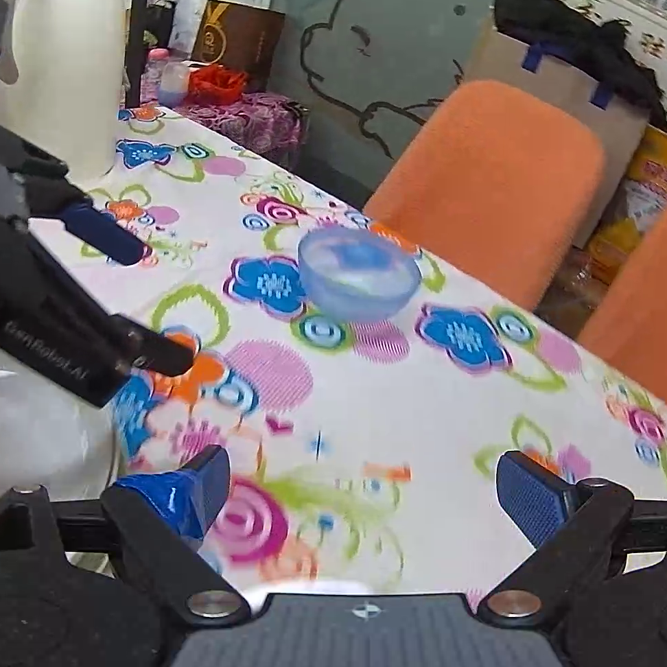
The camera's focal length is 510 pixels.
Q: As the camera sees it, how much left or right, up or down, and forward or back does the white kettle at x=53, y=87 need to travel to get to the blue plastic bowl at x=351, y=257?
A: 26.3cm to the right, 15.5cm down, 5.6cm forward.
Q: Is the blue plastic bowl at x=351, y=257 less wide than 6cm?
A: No.
